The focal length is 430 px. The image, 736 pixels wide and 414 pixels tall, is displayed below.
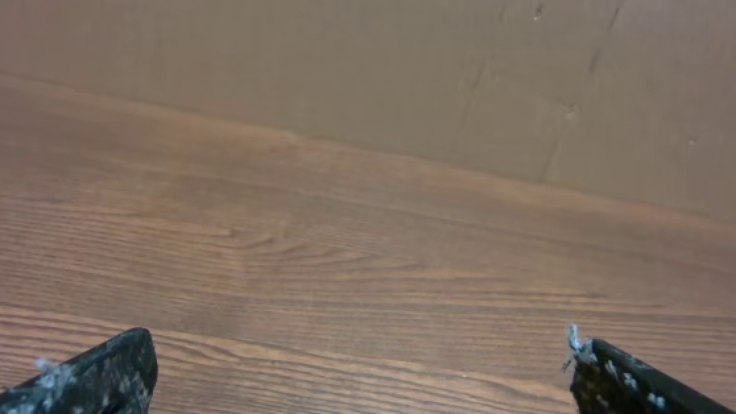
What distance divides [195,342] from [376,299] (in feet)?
0.46

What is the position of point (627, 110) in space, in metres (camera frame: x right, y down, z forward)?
(0.368, -0.138, 0.599)

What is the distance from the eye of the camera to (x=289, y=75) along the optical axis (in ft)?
1.90

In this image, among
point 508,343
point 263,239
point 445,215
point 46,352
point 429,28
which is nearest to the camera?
point 46,352

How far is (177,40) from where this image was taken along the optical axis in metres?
0.56

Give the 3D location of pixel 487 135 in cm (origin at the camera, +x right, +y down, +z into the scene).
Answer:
(17.3, -10.4, 61.9)

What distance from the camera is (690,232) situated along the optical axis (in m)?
0.61

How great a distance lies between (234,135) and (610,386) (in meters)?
0.54

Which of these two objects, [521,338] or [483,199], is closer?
[521,338]

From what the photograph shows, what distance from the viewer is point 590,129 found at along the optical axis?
613 mm

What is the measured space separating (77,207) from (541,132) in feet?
1.87

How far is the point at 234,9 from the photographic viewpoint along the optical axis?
0.54 metres

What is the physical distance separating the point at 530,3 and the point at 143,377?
1.922ft

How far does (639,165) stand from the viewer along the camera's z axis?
640 millimetres

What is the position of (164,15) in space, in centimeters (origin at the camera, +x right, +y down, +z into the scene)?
(-25.9, -24.4, 54.2)

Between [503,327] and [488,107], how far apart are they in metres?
0.34

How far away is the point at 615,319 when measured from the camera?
1.314 feet

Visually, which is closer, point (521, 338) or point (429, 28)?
point (521, 338)

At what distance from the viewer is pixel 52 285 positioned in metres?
0.30

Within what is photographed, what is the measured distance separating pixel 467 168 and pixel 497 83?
0.13 m

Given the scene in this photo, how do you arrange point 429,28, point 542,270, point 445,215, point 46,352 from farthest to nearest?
point 429,28 > point 445,215 > point 542,270 > point 46,352

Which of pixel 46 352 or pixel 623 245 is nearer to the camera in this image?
pixel 46 352

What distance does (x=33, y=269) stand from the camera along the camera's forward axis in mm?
307
